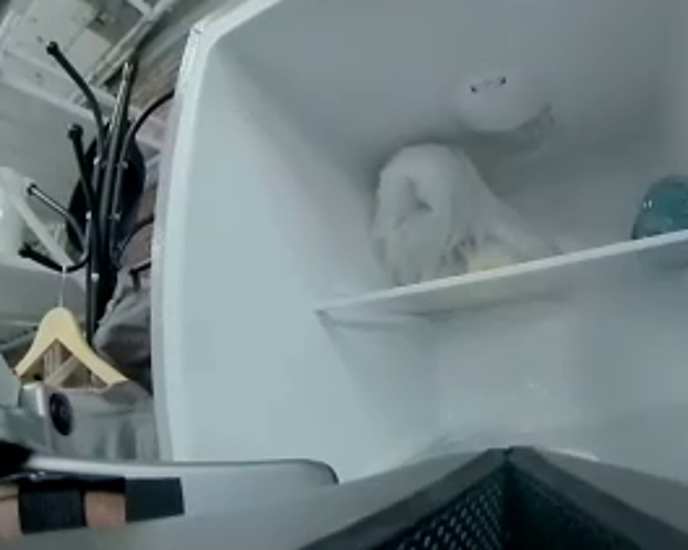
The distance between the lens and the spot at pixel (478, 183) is 45.7 cm.
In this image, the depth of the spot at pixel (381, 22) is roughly 31.2 cm.
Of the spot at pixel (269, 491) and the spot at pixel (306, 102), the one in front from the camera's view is the spot at pixel (269, 491).
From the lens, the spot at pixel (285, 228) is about 40.0 cm away.
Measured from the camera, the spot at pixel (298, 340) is 38.2 cm away.
